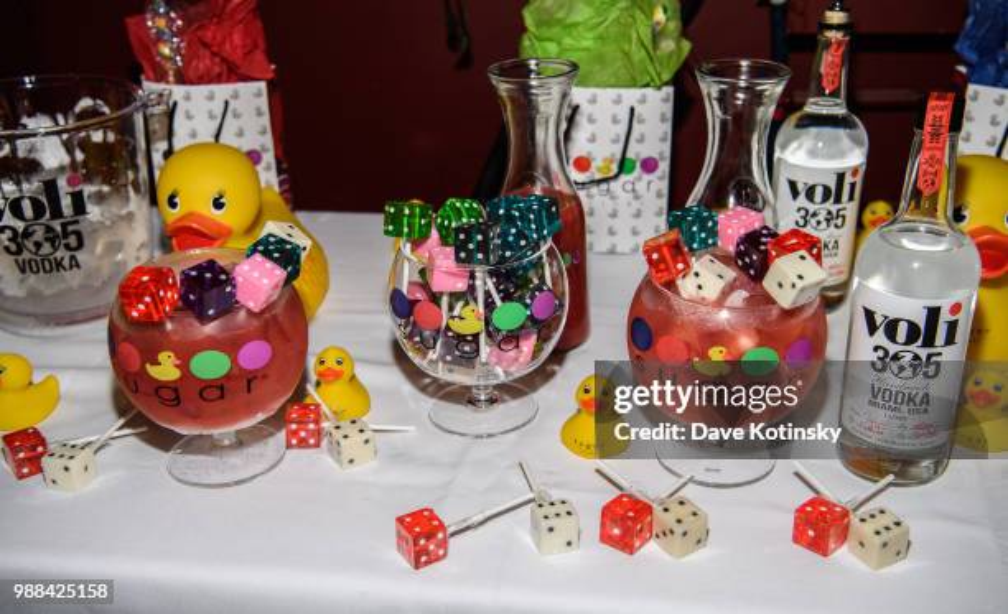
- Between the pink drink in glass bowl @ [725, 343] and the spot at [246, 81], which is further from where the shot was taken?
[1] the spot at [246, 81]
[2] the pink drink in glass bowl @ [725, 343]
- [1] the spot at [246, 81]
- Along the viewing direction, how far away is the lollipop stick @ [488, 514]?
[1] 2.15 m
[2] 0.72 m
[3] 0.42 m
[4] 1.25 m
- [4] 1.25 m
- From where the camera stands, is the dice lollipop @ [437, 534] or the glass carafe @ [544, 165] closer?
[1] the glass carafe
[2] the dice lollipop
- [2] the dice lollipop
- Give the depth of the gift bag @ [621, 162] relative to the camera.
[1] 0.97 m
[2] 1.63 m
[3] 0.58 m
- [2] 1.63 m
